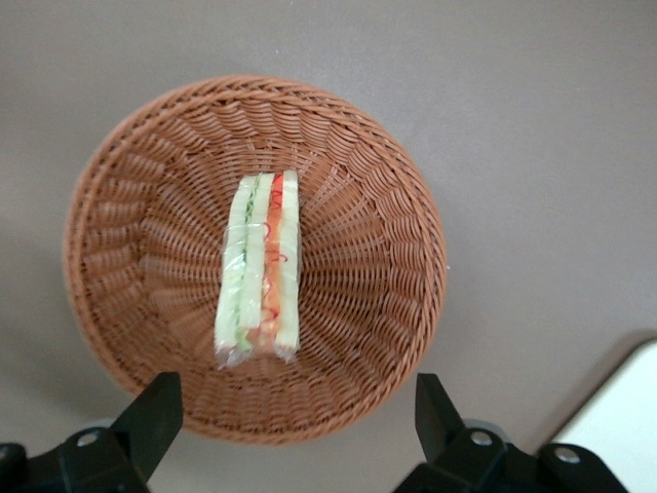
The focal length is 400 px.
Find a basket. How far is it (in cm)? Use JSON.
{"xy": [156, 189], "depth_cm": 33.4}
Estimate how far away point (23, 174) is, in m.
0.345
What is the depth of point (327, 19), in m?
0.312
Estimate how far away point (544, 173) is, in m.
0.334
